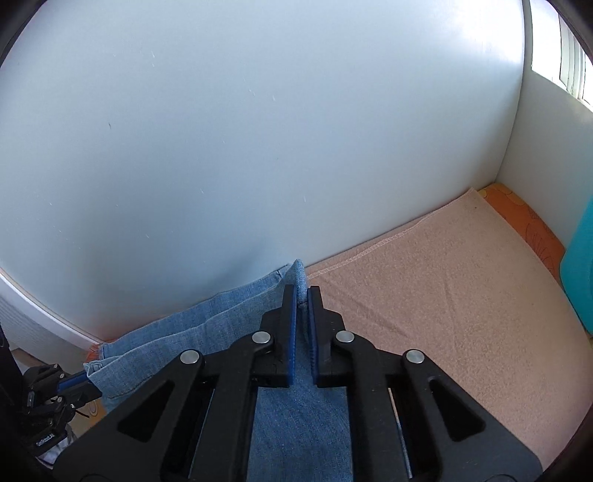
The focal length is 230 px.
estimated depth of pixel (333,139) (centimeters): 14.3
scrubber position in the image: not in frame
